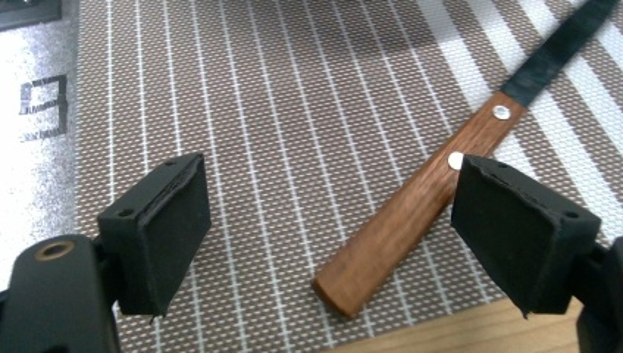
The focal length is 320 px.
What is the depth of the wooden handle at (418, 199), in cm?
10.0
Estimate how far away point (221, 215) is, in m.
0.111
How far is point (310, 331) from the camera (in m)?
0.098
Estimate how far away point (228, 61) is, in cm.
13.5
